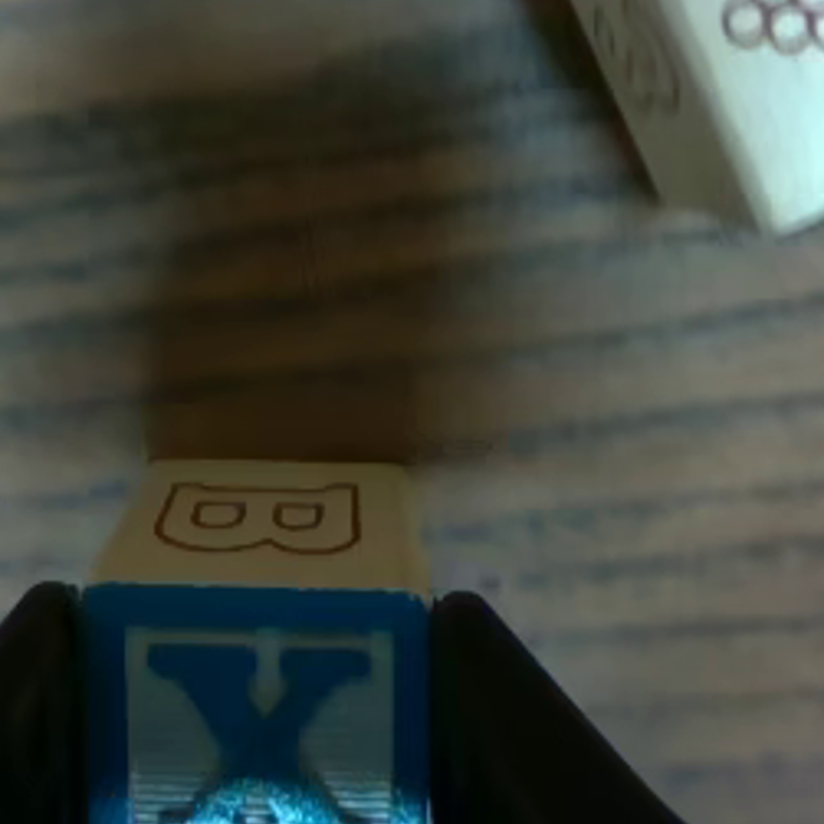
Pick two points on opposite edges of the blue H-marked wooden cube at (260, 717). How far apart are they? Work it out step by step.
Actual size ≈ 2.6 cm
Edges: (90, 717), (425, 717)
Size in pixels = 425 - 90 = 335 px
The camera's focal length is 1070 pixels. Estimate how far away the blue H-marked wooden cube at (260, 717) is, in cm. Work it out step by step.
Distance from the camera = focal length × actual size / size in pixels = 1070 × 2.6 / 335 = 8.3 cm
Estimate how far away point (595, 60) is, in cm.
10.9
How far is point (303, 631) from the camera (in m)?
0.082
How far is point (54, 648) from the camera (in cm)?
8.1
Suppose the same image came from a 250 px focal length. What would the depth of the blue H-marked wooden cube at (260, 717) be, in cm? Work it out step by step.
Distance from the camera = focal length × actual size / size in pixels = 250 × 2.6 / 335 = 1.9 cm
